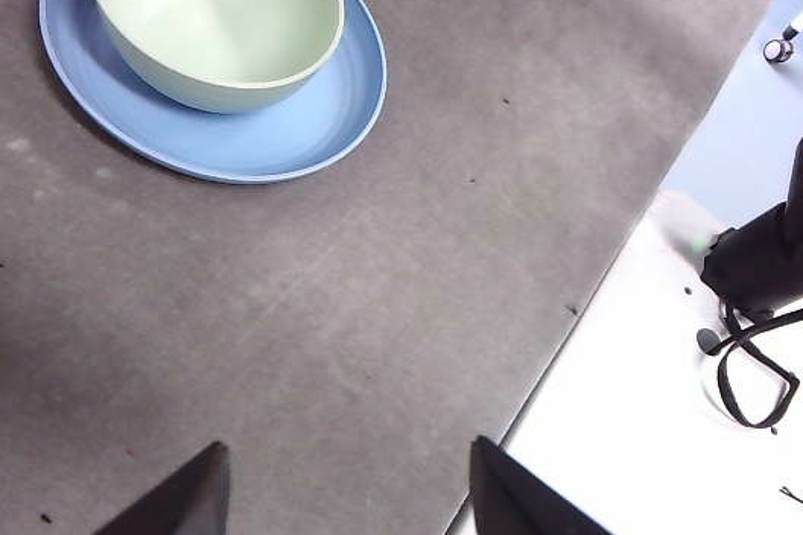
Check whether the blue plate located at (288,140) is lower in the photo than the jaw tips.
No.
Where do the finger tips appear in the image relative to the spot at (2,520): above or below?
The finger tips appear above the spot at (2,520) in the image.
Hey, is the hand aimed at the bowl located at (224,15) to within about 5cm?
no
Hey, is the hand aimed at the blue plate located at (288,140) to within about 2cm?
no
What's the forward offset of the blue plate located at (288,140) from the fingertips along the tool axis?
Around 31.8cm forward.
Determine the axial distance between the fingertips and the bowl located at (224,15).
37.0cm from the fingertips.
